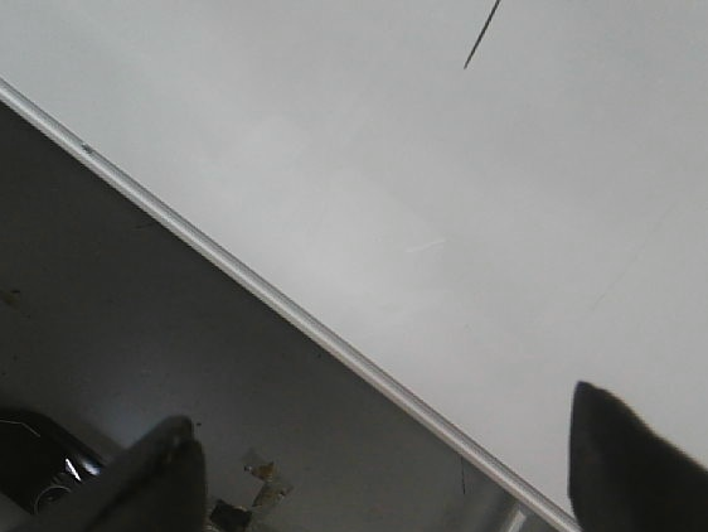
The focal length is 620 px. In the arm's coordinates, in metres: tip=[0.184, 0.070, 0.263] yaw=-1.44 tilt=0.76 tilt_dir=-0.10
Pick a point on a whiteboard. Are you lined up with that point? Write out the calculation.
Whiteboard: pixel (524, 223)
Going straight down, the gripper lands at: (267, 528)
Gap right in the picture ~ 0.120 m
Gap up in the picture ~ 0.152 m
Picture right, in the arm's axes = (cos(yaw), sin(yaw)) = (cos(-1.44), sin(-1.44)) = (0.130, -0.991)
Picture up, in the arm's axes = (-sin(yaw), cos(yaw)) = (0.991, 0.130)
Move = gap right * picture right + gap up * picture up = 0.120 * (0.130, -0.991) + 0.152 * (0.991, 0.130) = (0.166, -0.099) m
Goal = tip + move = (0.184, 0.070) + (0.166, -0.099) = (0.350, -0.029) m
Length of the move = sqrt(0.166**2 + (-0.099)**2) = 0.193 m
Lined up (within 0.02 m)? 0.193 >= 0.02, so no
